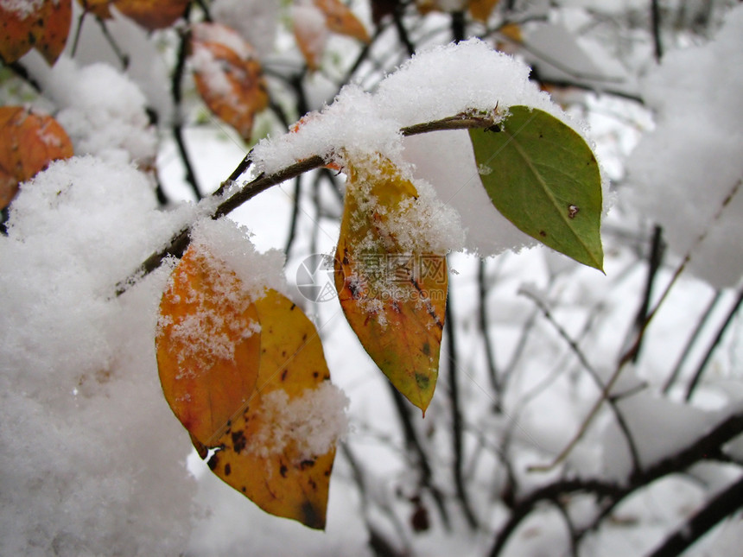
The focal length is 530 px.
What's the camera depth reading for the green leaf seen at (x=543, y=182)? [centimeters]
12.9
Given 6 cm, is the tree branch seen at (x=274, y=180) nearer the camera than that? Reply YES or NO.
NO
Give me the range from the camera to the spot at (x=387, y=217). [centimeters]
11.9
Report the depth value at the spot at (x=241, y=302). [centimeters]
13.7
